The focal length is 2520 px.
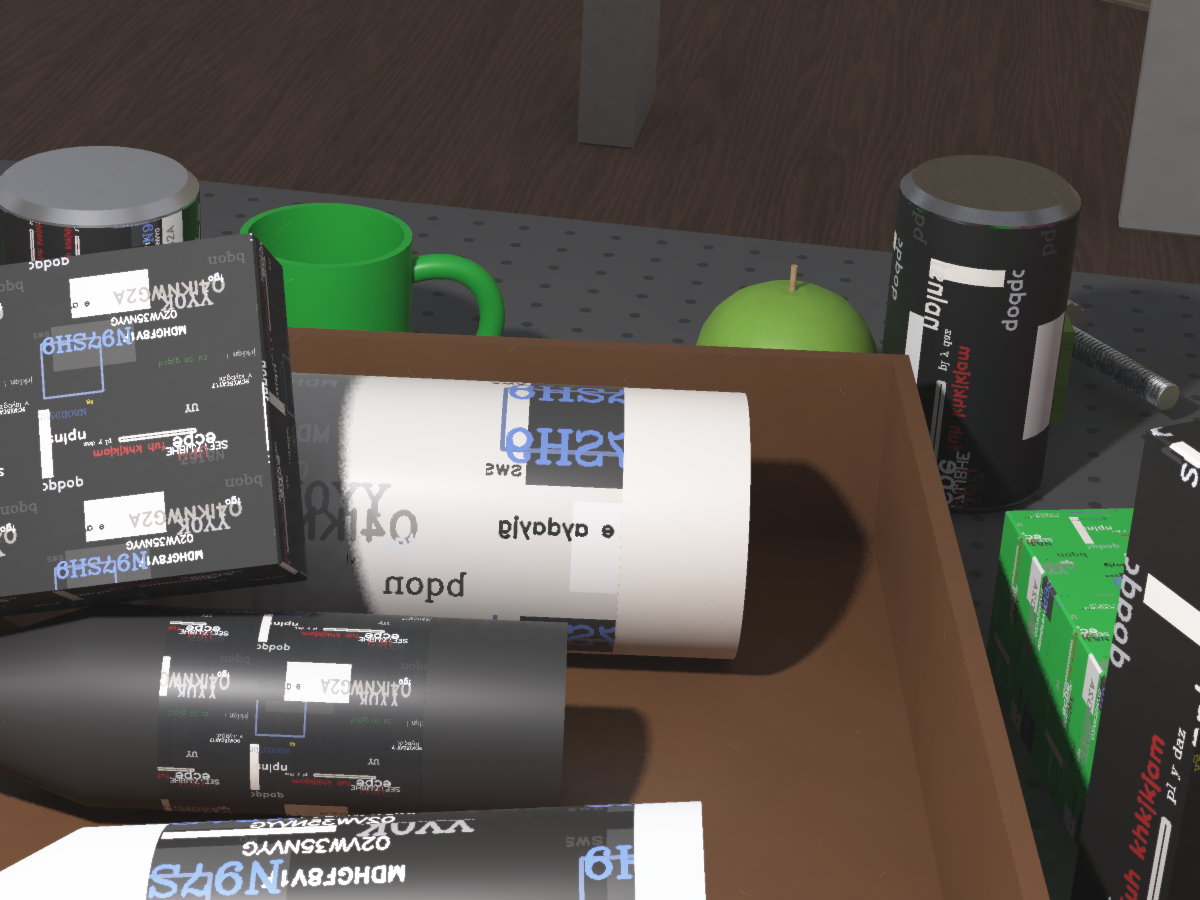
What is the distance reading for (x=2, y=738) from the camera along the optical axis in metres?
0.724

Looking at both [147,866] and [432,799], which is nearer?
[147,866]

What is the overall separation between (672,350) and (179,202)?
18.5 centimetres

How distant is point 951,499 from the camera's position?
0.943 metres

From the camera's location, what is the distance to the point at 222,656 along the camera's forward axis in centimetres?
72.1

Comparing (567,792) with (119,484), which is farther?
(567,792)

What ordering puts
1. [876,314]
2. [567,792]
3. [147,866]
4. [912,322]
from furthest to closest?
[876,314]
[912,322]
[567,792]
[147,866]

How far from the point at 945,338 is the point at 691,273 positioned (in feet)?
0.816

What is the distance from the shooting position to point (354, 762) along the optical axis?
718mm

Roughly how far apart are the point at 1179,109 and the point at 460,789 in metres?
2.394

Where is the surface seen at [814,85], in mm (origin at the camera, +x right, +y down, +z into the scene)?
(294, -500, 3462)

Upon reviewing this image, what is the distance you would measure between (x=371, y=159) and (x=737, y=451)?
7.787 ft

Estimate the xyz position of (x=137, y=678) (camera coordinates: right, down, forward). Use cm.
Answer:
(-13.1, 6.5, 71.7)

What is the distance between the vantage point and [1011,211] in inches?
35.25

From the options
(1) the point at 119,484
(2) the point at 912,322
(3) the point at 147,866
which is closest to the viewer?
(3) the point at 147,866

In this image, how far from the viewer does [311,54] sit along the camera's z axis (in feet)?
11.409

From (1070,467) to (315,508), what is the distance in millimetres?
340

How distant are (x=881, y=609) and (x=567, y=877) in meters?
0.350

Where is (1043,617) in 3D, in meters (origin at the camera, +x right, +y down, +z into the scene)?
(0.138, 0.052, 0.787)

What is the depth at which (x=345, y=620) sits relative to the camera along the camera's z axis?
73.7cm

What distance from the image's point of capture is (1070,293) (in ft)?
3.766

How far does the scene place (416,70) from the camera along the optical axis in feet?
11.278

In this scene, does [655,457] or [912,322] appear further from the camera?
[912,322]
